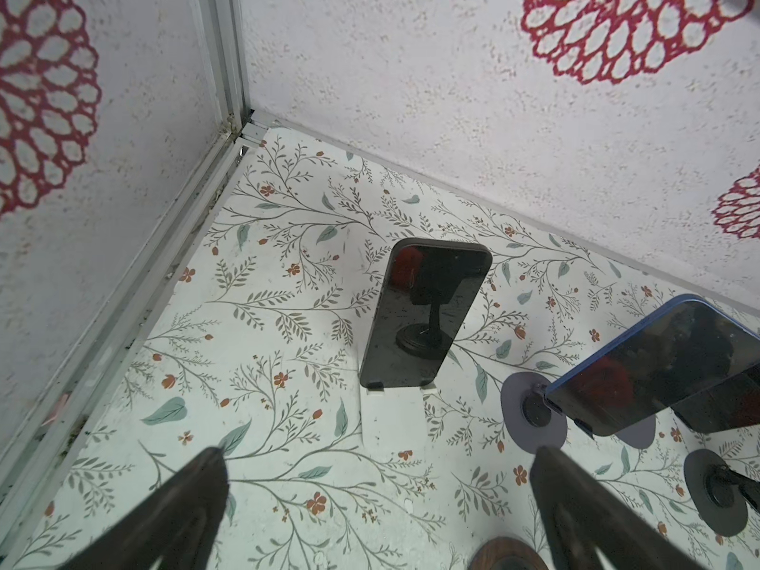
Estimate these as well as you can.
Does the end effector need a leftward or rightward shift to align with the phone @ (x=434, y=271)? Hmm, right.
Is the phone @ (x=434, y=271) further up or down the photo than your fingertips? In the photo, the phone @ (x=434, y=271) appears further up.
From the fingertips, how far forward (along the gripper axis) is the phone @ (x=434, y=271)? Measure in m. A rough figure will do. Roughly 0.13 m.
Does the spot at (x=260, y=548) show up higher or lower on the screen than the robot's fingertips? The spot at (x=260, y=548) is lower in the image.
